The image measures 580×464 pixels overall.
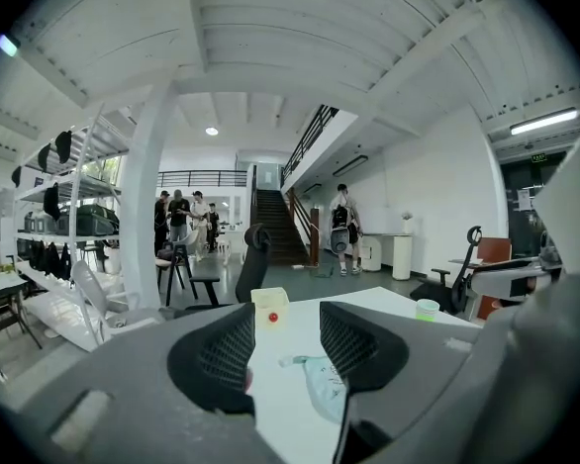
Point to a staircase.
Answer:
(273,224)

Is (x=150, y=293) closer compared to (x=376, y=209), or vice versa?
(x=150, y=293)

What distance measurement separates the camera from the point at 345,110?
151.0 centimetres

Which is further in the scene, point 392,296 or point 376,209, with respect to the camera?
point 376,209

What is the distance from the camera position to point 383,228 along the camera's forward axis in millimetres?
2805

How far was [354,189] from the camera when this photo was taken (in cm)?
366.5

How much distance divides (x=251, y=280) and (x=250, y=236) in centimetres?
27.4

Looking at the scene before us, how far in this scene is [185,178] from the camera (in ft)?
15.204

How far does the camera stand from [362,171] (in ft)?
10.926

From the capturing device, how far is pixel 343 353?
67mm

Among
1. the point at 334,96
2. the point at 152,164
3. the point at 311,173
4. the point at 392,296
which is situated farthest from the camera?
the point at 311,173

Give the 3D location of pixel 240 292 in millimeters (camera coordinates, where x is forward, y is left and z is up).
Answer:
(1030, 369, -452)

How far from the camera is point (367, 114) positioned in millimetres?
1521

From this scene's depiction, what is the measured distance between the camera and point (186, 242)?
150.7 cm

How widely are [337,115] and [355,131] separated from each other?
1.552ft

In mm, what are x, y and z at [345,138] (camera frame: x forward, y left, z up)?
(2117, -922, 1528)

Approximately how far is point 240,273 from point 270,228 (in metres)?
1.814

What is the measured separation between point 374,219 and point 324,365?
335.5cm
